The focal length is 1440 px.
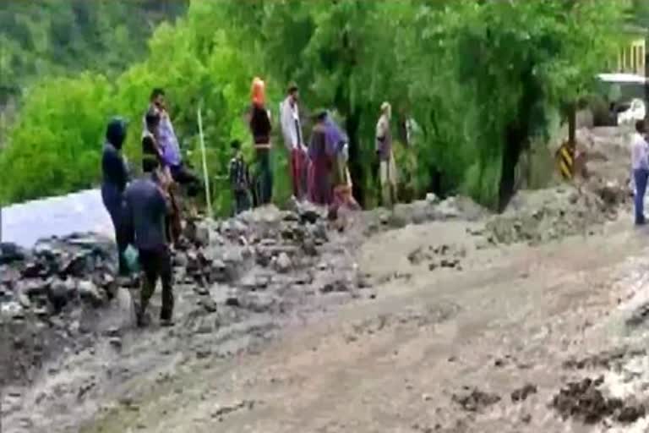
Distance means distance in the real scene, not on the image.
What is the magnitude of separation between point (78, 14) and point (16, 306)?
1185 inches

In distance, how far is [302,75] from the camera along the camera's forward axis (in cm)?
2964

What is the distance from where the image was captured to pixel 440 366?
11.5m

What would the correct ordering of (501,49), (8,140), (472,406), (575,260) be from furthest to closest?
(8,140) → (501,49) → (575,260) → (472,406)

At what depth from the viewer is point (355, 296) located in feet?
50.1

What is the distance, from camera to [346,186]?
19.8 m

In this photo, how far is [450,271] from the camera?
16.3 meters

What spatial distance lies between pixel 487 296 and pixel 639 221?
187 inches

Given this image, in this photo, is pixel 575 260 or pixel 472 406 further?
pixel 575 260

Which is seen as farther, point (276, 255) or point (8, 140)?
point (8, 140)

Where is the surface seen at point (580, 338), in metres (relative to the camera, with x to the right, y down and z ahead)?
(2.11, 1.01, 11.89)

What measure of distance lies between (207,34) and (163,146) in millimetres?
24776

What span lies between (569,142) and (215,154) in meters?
12.6

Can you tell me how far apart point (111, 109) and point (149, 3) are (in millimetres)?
5029

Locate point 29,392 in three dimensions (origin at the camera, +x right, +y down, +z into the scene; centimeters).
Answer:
(-245, 146, 1200)

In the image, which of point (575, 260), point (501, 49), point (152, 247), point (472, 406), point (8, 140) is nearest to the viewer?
point (472, 406)

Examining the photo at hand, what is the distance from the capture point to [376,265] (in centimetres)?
1698

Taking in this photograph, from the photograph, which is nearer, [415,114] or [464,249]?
[464,249]

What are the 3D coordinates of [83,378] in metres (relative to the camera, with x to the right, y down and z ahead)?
(-2.04, 1.37, 12.21)

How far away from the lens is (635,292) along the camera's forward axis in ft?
44.1

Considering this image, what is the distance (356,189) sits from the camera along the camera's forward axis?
88.7 feet

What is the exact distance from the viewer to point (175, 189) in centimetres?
1557

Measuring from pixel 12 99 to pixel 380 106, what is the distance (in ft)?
71.8
